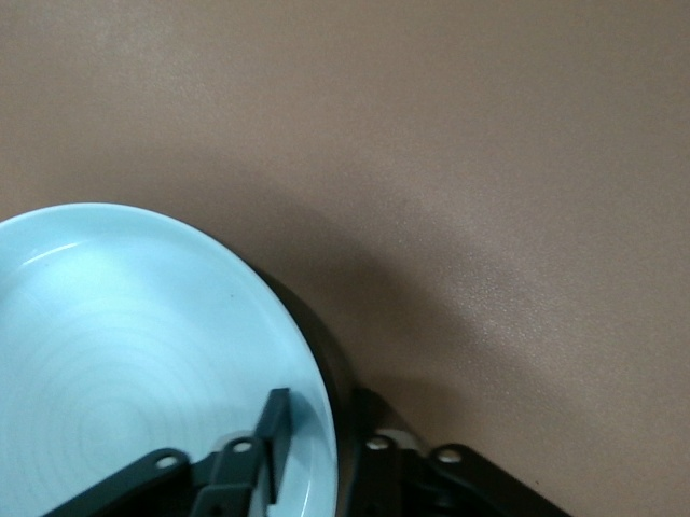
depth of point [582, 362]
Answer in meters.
approx. 0.15 meters
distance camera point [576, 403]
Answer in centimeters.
approx. 15 centimeters
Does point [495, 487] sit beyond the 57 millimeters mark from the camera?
yes
